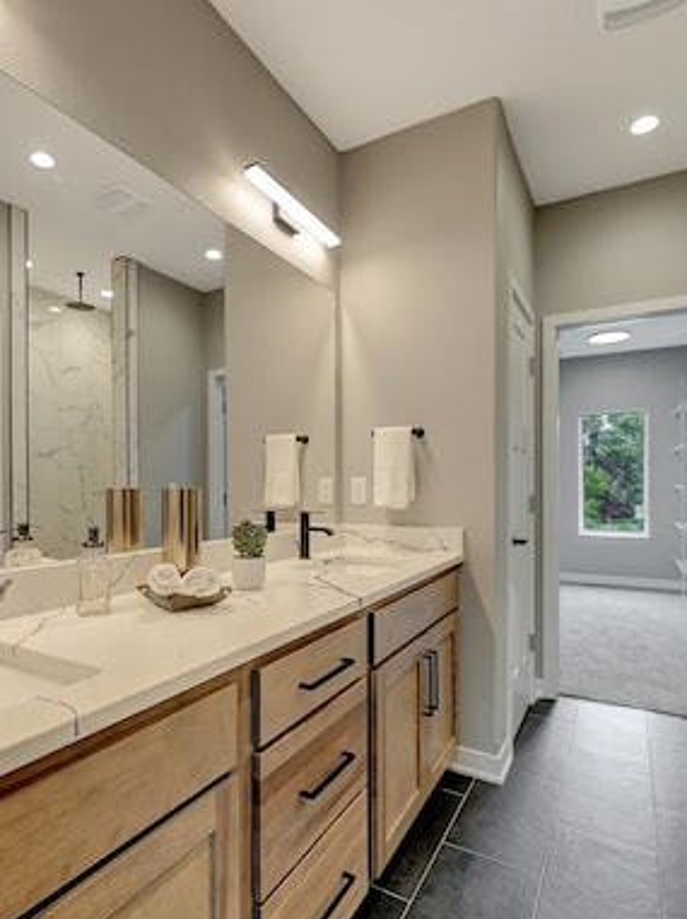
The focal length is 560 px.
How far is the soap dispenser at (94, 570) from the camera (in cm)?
128.2
